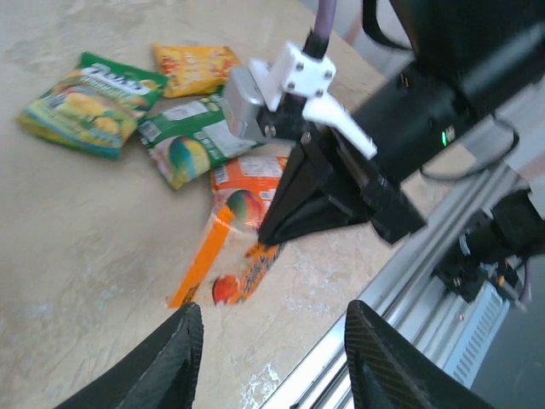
what is distance of the point at <306, 23> to the camera
Give it in millimeters. Tell me briefly.
The camera is 779 millimeters from the point at <306, 23>.
What distance is the point at <522, 289> from the camera at (millimeters)? Tell me briefly.
I'd say 536 millimeters.
What's the camera's distance to the point at <276, 360> (millimeters)? Tell me briefly.
Roughly 363 millimeters from the viewpoint.
Of the point at <465, 252> and the point at <215, 365>, which one is farther from the camera? Tell me briefly.
Probably the point at <465, 252>.
What depth would a depth sensor at the camera report for the point at <417, 98> (millimeters)? Tell me briefly.
180 millimeters or so.
depth of the point at <282, 25>
Give it in millimeters. Tell me briefly.
I'd estimate 739 millimeters.
